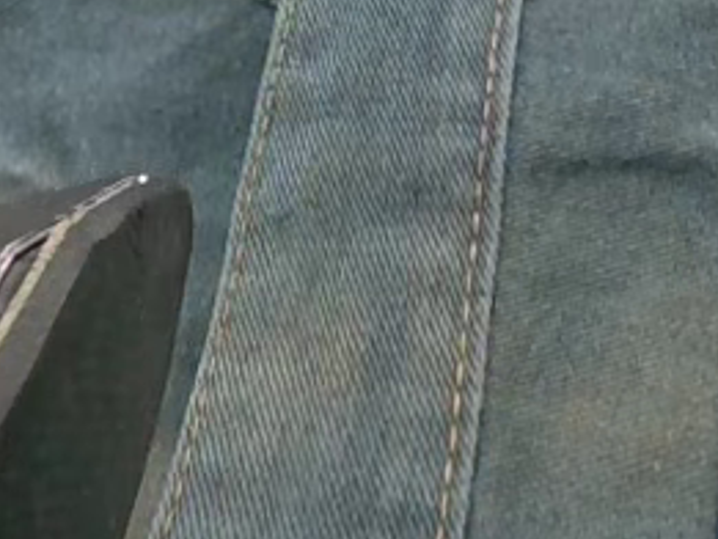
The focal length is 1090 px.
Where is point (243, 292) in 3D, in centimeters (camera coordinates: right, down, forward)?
(-1.5, 0.3, 14.5)

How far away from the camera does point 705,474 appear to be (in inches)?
5.32

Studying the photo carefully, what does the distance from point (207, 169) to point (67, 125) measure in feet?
0.071

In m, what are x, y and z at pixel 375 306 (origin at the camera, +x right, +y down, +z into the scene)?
(0.003, 0.005, 0.144)

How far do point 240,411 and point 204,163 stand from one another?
47mm

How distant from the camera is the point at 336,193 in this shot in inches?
5.91

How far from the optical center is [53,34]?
0.174 metres

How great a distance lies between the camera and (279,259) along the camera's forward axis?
0.147 m

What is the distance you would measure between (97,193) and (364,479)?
0.060 metres

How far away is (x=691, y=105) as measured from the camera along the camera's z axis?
15.5cm

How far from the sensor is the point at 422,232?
14.8 centimetres

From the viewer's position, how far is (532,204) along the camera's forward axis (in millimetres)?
150

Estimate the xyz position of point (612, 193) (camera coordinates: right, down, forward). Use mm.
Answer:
(36, -11, 151)

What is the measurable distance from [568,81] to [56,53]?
0.080m

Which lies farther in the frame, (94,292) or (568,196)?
(568,196)

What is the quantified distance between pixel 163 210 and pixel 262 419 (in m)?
0.045

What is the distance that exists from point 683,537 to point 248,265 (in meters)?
0.065

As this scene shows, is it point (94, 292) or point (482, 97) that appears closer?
point (94, 292)

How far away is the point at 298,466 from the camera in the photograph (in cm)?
13.6

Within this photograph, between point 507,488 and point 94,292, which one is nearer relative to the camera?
point 94,292

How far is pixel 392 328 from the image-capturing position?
0.143 metres
